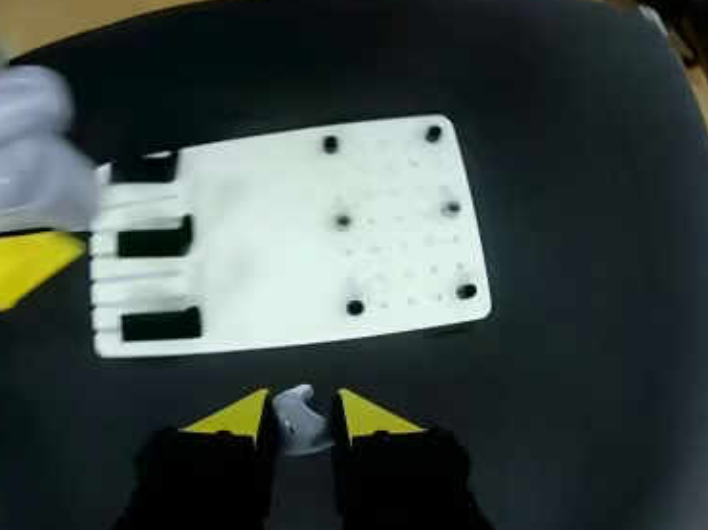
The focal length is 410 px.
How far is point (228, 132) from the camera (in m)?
0.313
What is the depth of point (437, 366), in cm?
27.2
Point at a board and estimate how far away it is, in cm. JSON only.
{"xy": [291, 234], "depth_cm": 28.7}
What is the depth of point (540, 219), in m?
0.290
